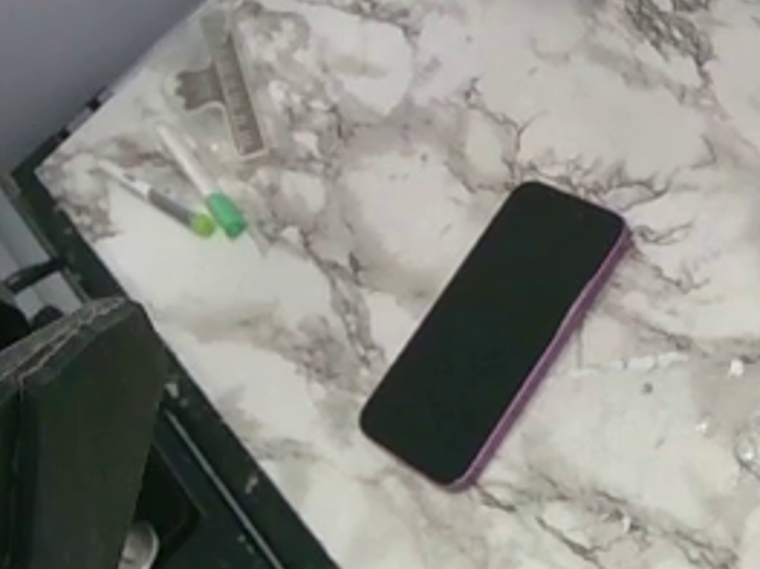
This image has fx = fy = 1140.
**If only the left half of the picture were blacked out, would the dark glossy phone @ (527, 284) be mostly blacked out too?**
No.

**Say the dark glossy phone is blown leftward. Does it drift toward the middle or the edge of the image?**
The middle.

